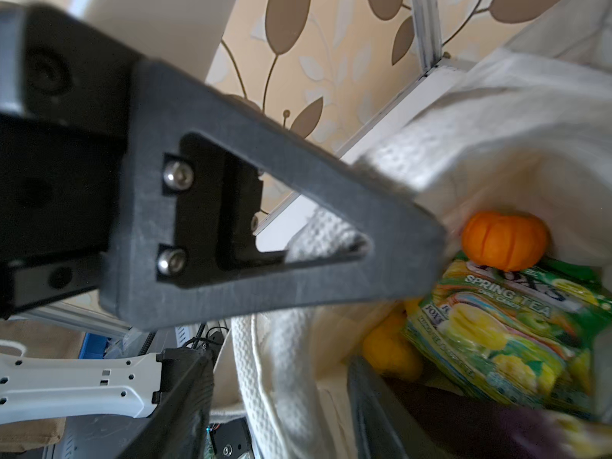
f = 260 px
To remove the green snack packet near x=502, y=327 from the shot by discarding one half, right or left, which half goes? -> right
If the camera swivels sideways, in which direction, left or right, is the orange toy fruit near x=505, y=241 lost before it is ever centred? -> left
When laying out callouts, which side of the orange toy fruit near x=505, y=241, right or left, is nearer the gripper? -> left
